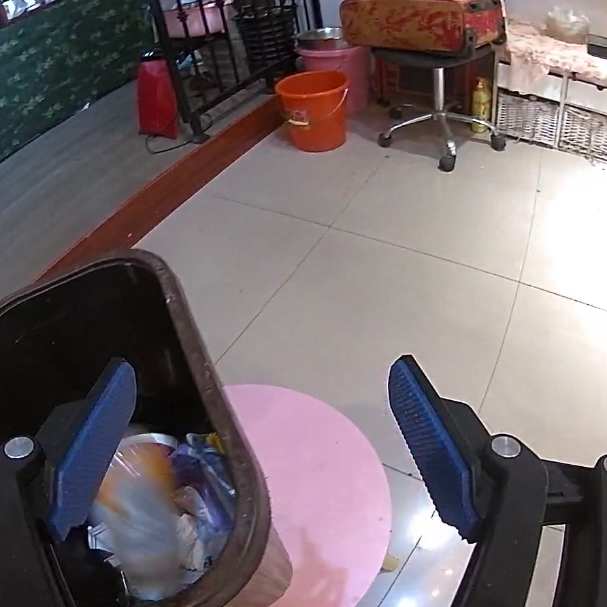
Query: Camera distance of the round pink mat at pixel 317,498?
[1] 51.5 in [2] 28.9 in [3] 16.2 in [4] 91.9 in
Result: 3
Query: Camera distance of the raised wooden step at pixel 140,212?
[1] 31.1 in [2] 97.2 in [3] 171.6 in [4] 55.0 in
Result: 4
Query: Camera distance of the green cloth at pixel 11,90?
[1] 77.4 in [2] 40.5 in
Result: 1
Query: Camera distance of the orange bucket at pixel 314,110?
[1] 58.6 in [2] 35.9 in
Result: 1
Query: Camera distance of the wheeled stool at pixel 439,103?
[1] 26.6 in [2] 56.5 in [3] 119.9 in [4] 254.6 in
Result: 2
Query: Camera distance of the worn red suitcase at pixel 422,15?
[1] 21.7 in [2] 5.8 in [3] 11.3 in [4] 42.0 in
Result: 4
